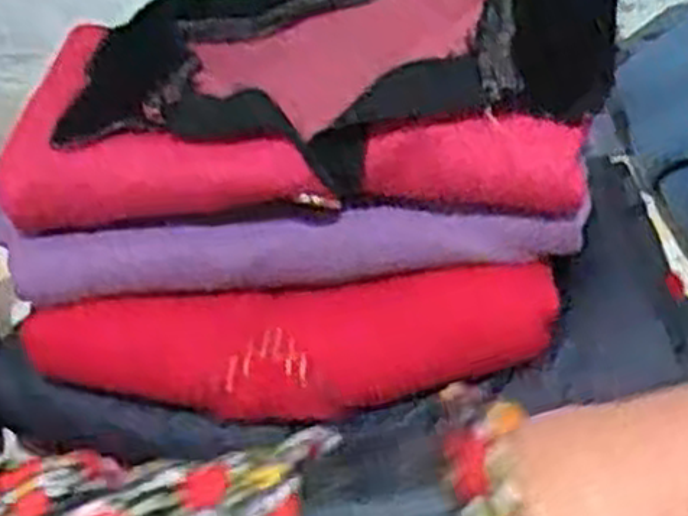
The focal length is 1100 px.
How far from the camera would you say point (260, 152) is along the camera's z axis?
1.686 ft

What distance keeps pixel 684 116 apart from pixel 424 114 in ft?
1.277

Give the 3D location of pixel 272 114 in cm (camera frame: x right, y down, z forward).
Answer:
(-3.3, -6.6, 51.0)

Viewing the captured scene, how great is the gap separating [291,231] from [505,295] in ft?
0.362

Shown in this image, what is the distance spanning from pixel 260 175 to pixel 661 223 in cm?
34.2

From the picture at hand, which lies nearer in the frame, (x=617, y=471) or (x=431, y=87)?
(x=617, y=471)

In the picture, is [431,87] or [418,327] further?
[418,327]

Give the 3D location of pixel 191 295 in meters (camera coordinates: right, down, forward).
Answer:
(-0.077, 0.019, 0.565)

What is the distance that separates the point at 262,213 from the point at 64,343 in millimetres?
135

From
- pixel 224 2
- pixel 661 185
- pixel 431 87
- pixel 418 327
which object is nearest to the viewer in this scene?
pixel 431 87

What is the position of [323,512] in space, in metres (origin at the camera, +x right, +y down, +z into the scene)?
(-0.005, 0.056, 0.244)

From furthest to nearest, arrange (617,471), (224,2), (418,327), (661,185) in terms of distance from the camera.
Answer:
(661,185) > (224,2) > (418,327) > (617,471)

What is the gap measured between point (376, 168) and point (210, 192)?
8.2 cm

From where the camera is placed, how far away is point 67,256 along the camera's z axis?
56.6 cm

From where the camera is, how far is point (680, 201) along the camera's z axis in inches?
29.17

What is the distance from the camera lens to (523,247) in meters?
0.531

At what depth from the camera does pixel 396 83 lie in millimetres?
509

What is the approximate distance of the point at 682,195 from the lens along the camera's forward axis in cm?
73.6

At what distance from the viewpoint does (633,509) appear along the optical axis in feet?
0.790

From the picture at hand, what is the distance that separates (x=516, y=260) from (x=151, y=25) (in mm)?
259

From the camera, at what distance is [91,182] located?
1.750 ft

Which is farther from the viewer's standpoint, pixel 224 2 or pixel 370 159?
pixel 224 2

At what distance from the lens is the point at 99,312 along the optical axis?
56.1cm
